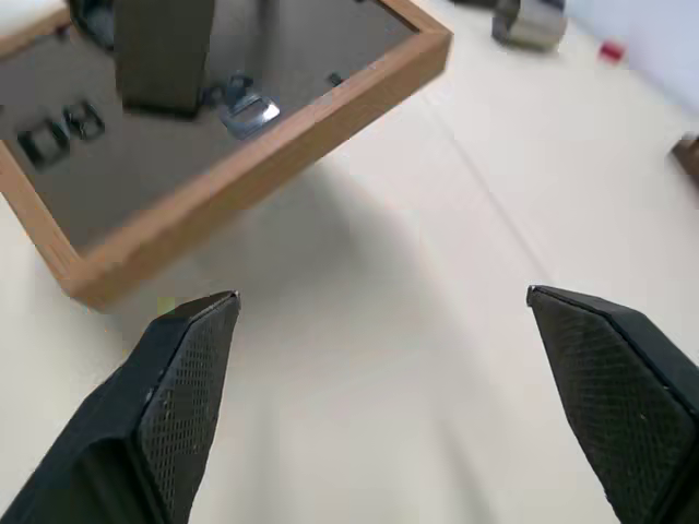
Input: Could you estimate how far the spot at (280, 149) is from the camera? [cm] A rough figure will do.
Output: 15 cm
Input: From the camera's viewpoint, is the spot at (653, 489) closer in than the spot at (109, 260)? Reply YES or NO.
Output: YES
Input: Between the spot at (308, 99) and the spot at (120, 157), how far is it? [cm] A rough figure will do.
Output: 7 cm
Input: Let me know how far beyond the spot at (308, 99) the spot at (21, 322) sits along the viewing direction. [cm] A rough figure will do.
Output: 3 cm
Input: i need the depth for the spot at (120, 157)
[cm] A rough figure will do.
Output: 16 cm
